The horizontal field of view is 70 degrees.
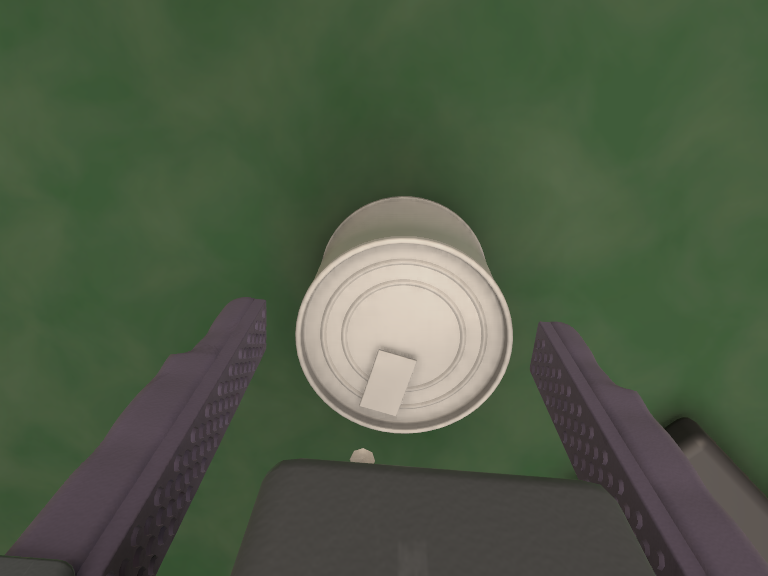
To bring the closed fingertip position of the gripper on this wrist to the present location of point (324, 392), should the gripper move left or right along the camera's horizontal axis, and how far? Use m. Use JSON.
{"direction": "left", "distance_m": 0.026}

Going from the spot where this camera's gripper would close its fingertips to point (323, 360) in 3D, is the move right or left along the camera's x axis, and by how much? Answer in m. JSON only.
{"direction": "left", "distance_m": 0.026}

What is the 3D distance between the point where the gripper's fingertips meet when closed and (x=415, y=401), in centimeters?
4.2

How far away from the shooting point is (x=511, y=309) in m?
0.251

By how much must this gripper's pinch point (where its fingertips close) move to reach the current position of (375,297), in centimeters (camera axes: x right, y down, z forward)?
(-0.8, -1.1, 1.7)

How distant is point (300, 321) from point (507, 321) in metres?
0.069

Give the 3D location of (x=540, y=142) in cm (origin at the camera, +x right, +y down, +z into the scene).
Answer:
(6.4, -5.9, 22.4)

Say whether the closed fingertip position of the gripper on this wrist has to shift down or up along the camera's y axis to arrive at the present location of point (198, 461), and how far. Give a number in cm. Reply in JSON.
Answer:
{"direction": "down", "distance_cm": 2.1}

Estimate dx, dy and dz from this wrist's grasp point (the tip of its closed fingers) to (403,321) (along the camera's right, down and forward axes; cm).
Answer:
(0.2, -0.3, 2.0)

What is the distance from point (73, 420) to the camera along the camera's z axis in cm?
28.1

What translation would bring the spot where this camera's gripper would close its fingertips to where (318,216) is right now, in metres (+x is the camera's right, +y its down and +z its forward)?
(-0.033, -0.045, 0.070)

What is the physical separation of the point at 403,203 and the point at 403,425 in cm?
8.7

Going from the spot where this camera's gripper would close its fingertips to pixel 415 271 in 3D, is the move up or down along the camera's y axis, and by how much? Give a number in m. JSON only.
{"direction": "up", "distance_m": 0.020}

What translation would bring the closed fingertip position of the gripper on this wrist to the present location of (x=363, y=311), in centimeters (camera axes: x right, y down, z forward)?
(-1.2, -0.6, 1.9)

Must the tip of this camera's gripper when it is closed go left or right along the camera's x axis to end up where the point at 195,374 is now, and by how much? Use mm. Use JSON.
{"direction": "left", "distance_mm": 46}

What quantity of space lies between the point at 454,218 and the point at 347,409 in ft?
0.290

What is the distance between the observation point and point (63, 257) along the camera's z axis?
0.249m

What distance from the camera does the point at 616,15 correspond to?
0.207m

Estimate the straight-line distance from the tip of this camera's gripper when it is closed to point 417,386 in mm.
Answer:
36

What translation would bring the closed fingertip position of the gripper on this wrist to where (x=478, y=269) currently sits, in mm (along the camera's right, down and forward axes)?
(25, -20, 8)
